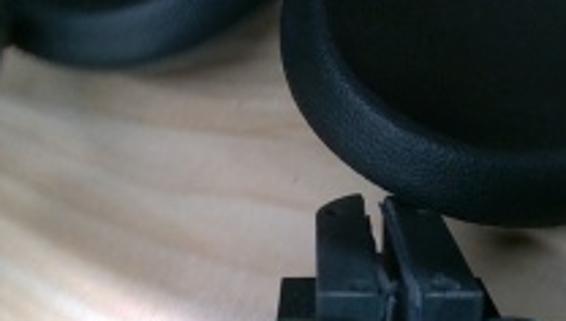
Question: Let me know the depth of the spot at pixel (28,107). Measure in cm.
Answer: Somewhere near 17.0 centimetres.

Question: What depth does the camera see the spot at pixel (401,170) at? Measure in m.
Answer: Depth: 0.084 metres.

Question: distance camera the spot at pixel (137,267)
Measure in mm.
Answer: The camera is 147 millimetres from the spot at pixel (137,267).

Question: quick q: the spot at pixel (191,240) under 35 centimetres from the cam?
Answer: Yes

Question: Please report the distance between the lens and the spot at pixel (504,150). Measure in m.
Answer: 0.079 metres from the camera.

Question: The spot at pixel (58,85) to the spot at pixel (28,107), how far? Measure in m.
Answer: The distance is about 0.010 metres.

